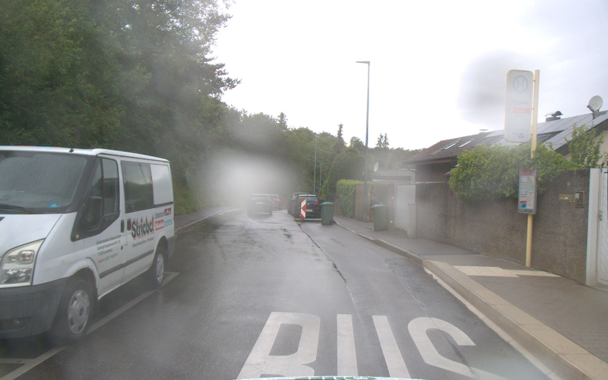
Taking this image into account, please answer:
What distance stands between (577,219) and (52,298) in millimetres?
8086

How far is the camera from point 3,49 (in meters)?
8.90

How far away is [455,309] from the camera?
22.7ft

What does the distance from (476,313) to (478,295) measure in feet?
2.26

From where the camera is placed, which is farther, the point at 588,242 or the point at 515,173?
the point at 515,173

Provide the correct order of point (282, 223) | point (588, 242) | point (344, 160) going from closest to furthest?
point (588, 242) → point (282, 223) → point (344, 160)

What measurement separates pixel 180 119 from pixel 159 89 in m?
1.65

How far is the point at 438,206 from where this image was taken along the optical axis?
15765 millimetres

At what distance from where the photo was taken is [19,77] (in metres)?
9.35

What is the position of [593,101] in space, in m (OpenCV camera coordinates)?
(15.07, -4.32, 27.11)

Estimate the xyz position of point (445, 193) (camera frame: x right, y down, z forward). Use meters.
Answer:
(4.06, 0.18, 15.19)

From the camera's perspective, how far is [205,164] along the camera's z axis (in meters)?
44.7

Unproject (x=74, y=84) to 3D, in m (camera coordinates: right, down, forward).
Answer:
(-5.00, -2.08, 10.91)

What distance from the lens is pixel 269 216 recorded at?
91.3 ft

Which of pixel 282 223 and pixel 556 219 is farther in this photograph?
pixel 282 223

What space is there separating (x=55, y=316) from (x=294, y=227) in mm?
18156

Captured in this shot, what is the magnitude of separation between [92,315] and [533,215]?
8108mm

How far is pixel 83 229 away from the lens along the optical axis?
16.7ft

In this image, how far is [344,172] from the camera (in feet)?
124

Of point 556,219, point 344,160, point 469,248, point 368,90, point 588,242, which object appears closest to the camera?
point 588,242

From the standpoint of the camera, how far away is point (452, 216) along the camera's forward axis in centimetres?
1468

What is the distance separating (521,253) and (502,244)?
0.92 m

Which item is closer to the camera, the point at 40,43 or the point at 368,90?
the point at 40,43
